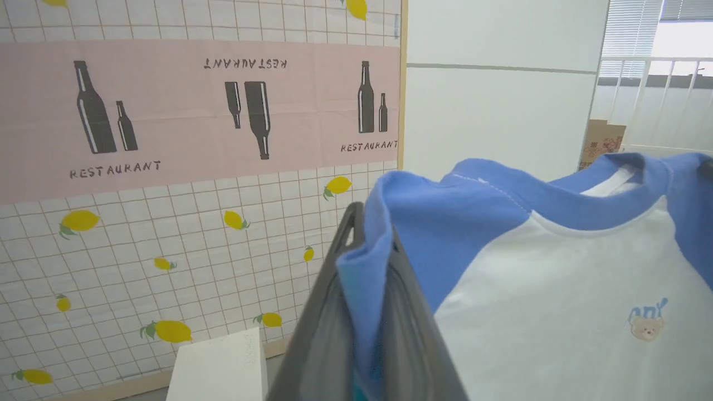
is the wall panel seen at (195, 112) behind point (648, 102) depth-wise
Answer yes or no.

No

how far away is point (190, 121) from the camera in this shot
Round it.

Roughly 58 centimetres

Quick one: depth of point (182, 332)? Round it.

Roughly 73 centimetres

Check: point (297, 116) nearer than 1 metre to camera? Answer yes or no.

Yes

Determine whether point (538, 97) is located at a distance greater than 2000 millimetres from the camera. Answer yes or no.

No

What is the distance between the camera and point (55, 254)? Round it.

Roughly 57 centimetres

